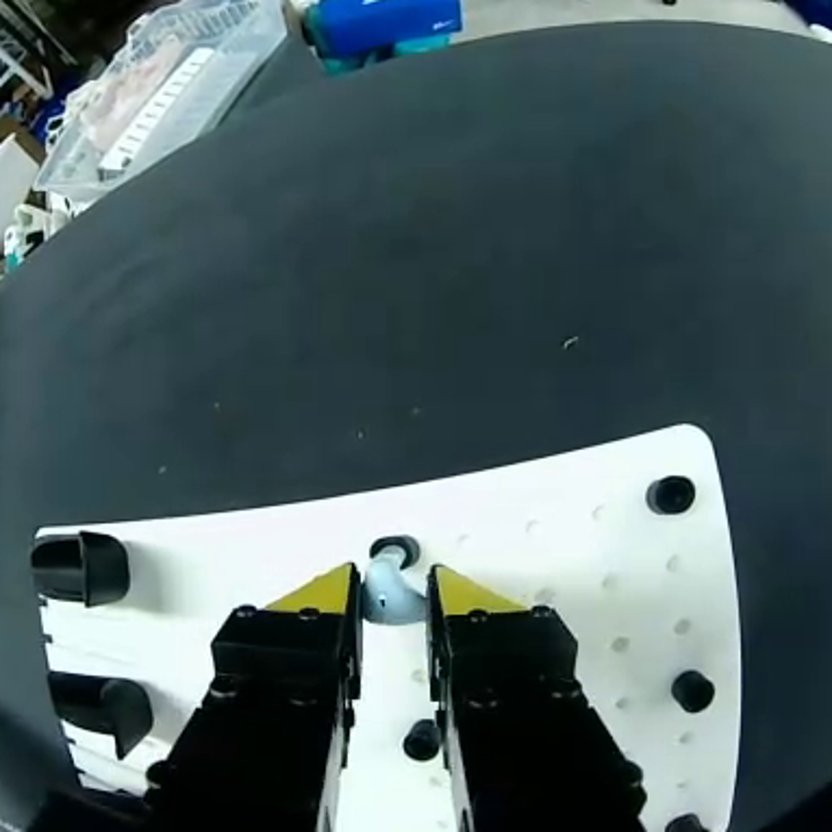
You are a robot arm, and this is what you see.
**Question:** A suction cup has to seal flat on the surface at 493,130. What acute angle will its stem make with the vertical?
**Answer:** 0 degrees

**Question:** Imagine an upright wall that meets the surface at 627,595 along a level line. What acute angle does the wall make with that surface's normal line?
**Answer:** 1 degree

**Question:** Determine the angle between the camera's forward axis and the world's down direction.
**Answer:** 19 degrees

